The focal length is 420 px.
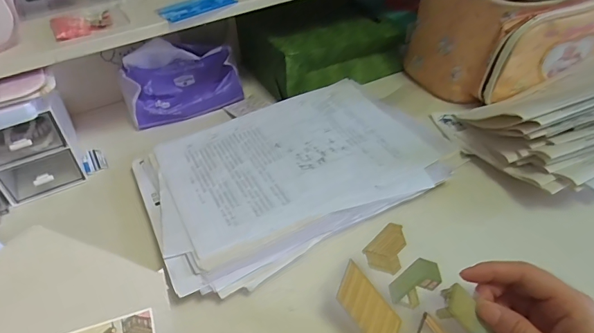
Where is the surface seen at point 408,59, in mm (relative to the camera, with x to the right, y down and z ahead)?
(161, -155, 604)

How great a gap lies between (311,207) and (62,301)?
247 mm

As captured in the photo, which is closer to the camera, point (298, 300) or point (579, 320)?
point (579, 320)

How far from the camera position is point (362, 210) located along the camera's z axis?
0.401 m

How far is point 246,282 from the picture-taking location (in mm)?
349

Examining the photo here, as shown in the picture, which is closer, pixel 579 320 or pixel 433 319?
pixel 579 320

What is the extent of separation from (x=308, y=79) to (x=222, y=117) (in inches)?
5.08

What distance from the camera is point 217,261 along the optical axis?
0.358 meters

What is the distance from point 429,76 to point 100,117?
1.526 feet

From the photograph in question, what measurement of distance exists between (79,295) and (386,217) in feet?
0.965

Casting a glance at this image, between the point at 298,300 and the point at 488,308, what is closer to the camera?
the point at 488,308

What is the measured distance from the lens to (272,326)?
337 millimetres

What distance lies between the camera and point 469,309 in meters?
0.296

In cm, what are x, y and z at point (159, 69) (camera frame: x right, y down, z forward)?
(-18.7, -13.3, 56.7)

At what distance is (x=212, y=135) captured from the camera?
0.500m

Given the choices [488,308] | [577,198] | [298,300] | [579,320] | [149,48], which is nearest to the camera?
[579,320]

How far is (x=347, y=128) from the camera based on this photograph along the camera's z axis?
1.614 ft

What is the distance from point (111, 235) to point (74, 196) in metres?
0.085

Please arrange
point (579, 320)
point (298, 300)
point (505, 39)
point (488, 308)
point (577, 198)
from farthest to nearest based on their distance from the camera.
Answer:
point (505, 39) → point (577, 198) → point (298, 300) → point (488, 308) → point (579, 320)

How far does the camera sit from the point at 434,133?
503 mm

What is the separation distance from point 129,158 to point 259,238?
0.231 metres

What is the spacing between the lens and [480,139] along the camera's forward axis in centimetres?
46.8

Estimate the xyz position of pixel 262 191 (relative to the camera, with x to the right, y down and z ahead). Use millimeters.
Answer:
(-35, 25, 422)
